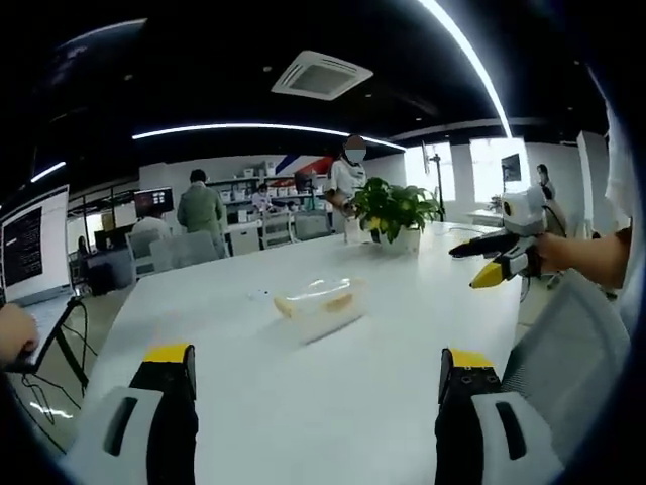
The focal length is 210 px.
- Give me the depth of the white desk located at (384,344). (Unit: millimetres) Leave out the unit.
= 338
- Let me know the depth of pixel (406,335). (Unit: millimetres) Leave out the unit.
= 349
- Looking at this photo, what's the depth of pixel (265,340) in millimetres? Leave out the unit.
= 380
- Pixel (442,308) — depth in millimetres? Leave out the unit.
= 413
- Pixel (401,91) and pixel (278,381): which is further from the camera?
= pixel (401,91)
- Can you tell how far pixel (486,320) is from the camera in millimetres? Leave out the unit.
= 324
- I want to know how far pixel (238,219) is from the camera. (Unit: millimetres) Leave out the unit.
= 5365
